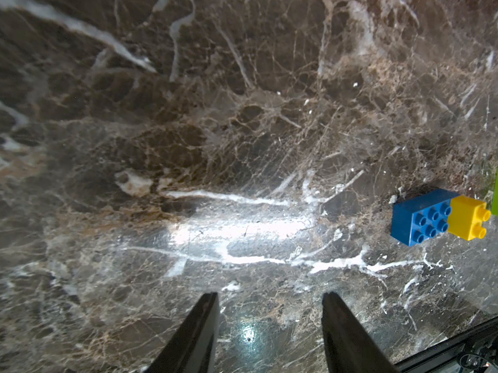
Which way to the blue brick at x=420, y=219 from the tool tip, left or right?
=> right
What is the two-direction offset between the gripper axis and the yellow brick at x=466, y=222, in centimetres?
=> right by 17.2 centimetres, then down by 2.5 centimetres
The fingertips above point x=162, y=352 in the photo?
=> yes
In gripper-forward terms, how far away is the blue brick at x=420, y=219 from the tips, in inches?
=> roughly 3.3 inches
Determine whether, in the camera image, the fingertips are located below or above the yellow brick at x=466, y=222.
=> below
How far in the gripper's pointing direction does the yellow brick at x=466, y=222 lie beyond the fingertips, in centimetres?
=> roughly 8.9 centimetres
